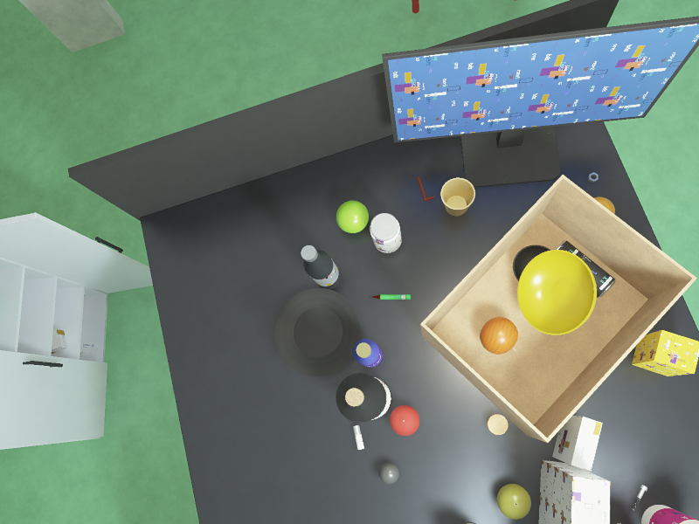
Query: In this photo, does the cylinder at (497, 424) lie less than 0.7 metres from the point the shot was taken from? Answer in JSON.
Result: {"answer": false}
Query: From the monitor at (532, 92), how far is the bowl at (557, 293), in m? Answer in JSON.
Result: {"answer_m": 0.42}
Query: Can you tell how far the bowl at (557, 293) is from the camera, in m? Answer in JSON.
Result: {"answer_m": 1.22}
